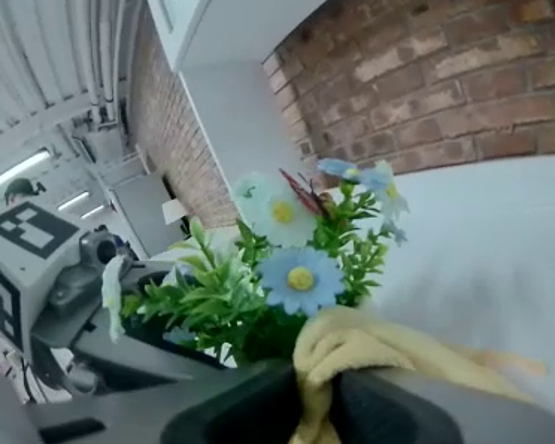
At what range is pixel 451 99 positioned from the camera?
0.352m

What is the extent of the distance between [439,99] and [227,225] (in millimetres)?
1472

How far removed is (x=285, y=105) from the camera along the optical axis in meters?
0.715

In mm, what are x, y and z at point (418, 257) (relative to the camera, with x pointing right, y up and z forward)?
(184, -44, 257)

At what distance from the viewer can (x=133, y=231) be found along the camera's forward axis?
84.27 inches

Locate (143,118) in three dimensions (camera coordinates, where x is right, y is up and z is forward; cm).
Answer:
(-144.2, 111.8, 222.4)

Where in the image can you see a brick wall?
(469, 45)

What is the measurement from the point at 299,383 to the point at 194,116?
4.831 ft

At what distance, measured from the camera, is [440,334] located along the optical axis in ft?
0.492

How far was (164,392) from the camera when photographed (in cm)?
5.9

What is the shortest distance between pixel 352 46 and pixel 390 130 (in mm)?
227

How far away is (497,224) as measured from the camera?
0.706 feet

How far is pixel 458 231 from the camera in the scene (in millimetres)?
250

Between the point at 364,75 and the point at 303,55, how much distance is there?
20.8cm

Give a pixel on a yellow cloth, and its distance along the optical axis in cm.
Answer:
(343, 350), 8.8 cm

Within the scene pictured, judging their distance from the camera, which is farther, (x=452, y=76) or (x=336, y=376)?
(x=452, y=76)

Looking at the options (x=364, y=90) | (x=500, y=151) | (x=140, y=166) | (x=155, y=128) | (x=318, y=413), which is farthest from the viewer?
(x=140, y=166)

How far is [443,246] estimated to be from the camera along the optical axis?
0.244 metres

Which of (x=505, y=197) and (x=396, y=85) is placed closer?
(x=505, y=197)
